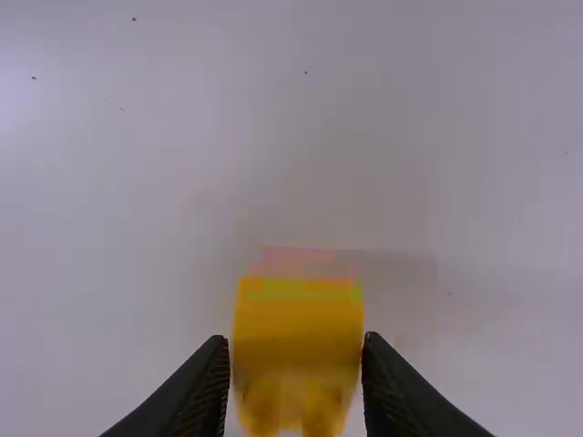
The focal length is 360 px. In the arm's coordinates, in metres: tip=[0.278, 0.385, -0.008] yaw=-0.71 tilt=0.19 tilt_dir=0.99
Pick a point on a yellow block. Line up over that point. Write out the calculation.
Yellow block: at (299, 323)
Where the gripper would land: (295, 353)
Error right in the picture ~ 0.001 m
Error up in the picture ~ 0.010 m
Picture right, in the arm's axes = (cos(yaw), sin(yaw)) = (cos(-0.71), sin(-0.71)) = (0.758, -0.652)
Picture up, in the arm's axes = (-sin(yaw), cos(yaw)) = (0.652, 0.758)
Move = error right * picture right + error up * picture up = 0.001 * (0.758, -0.652) + 0.010 * (0.652, 0.758) = (0.007, 0.007) m
New position = tip + move = (0.278, 0.385) + (0.007, 0.007) = (0.285, 0.392) m
Distance to move = sqrt(0.007**2 + 0.007**2) = 0.010 m
Lined up already (within 0.02 m)? 0.010 < 0.02, so yes
